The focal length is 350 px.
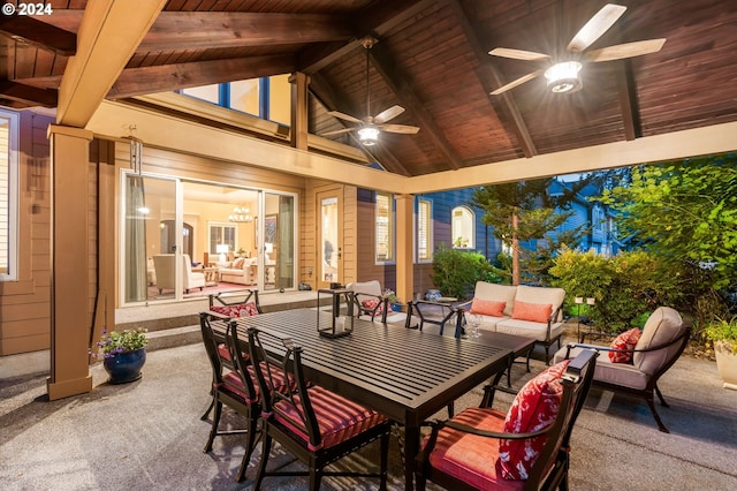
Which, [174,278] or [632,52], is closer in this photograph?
[632,52]

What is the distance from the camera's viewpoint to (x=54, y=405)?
125 inches

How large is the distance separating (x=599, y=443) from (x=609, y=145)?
3896mm

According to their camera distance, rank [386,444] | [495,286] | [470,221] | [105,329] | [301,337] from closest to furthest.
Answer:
1. [386,444]
2. [301,337]
3. [105,329]
4. [495,286]
5. [470,221]

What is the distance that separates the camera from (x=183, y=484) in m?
2.11

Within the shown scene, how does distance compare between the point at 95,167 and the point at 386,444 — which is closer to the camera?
the point at 386,444

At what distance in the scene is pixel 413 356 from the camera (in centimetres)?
222

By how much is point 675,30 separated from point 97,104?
18.1 ft

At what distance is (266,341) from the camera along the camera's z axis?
253cm

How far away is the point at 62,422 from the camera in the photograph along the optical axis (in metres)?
2.86

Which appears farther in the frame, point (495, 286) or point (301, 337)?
point (495, 286)

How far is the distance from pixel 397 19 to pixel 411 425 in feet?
14.4

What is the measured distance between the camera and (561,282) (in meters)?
5.93

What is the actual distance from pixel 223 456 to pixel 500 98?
490cm

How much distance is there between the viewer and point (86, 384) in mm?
3436

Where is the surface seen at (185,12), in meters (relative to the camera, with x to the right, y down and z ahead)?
(-1.69, -2.16, 3.23)

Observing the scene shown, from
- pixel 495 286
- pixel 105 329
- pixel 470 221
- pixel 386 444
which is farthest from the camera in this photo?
pixel 470 221

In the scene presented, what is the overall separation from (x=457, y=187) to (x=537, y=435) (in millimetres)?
5406

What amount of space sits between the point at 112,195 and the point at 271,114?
11.6 ft

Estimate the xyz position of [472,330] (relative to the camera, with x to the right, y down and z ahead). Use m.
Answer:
(0.98, 0.79, 3.28)

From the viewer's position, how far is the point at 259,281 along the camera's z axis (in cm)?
752

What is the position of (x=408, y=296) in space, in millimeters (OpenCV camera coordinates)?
(833, 1075, 7316)

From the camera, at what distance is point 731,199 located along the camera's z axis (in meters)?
4.42
